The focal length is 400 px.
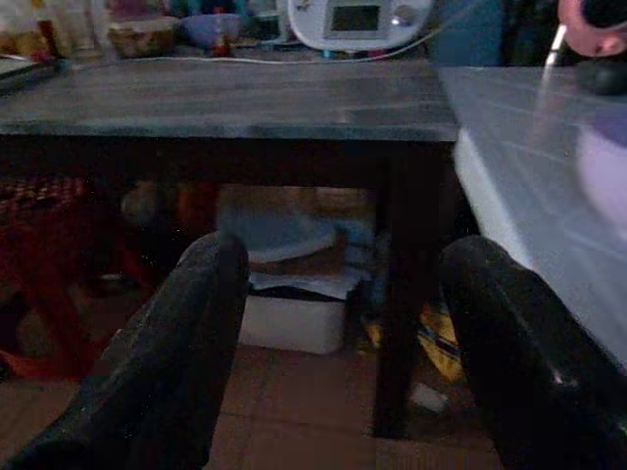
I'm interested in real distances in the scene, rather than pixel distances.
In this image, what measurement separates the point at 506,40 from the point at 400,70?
0.395 meters

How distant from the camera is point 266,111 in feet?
1.544

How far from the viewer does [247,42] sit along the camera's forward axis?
0.876 m

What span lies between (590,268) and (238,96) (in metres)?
0.452

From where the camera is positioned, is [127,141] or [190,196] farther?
[190,196]

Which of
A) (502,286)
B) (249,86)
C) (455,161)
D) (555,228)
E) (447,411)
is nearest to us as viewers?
(502,286)

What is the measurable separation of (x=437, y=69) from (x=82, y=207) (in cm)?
75.2

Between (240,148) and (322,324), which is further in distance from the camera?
(322,324)

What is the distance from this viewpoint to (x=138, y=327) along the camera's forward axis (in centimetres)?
6.4

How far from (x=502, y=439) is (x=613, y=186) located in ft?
0.593

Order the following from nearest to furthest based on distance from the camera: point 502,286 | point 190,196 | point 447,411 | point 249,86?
point 502,286 → point 249,86 → point 447,411 → point 190,196

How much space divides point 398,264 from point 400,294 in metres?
0.057

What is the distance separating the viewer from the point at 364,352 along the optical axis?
0.984 metres

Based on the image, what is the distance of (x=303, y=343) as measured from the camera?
0.976 m

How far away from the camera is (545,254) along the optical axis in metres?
0.228

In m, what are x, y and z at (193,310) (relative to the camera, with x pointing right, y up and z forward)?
(-0.021, -0.014, 0.069)

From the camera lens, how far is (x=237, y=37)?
34.18 inches

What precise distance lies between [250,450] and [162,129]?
0.682m

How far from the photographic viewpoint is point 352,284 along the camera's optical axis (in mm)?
858

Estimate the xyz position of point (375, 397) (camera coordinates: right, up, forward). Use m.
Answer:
(0.118, -0.313, 0.738)

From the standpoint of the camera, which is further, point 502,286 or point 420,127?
point 420,127

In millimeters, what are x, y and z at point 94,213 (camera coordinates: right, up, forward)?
(-484, 35, 877)

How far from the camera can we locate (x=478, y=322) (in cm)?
8.3
